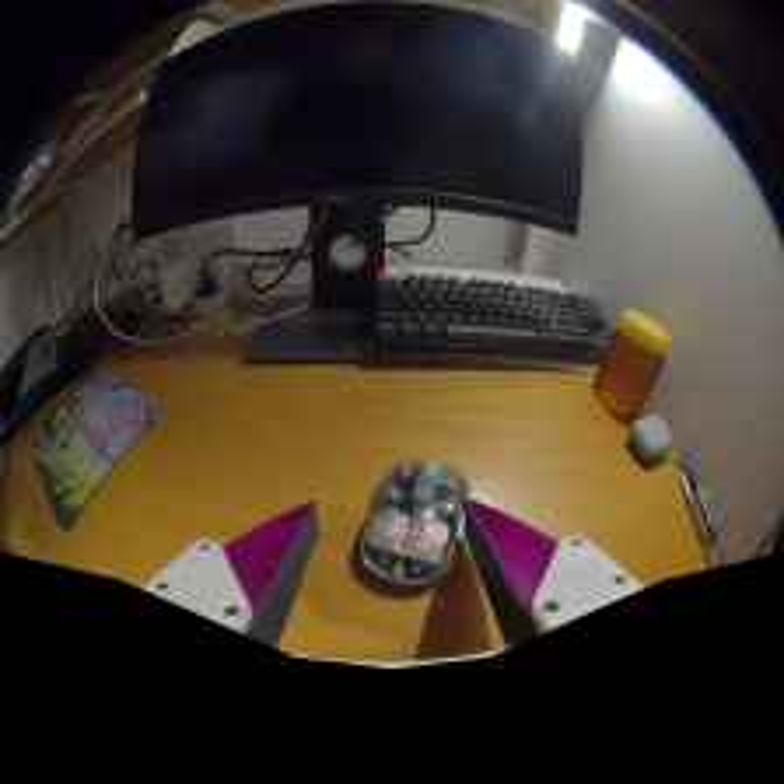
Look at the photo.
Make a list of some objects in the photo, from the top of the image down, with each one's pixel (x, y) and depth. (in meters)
white power adapter: [176, 281], 0.395 m
black keyboard: [442, 320], 0.340 m
orange bottle: [631, 365], 0.272 m
transparent computer mouse: [414, 523], 0.155 m

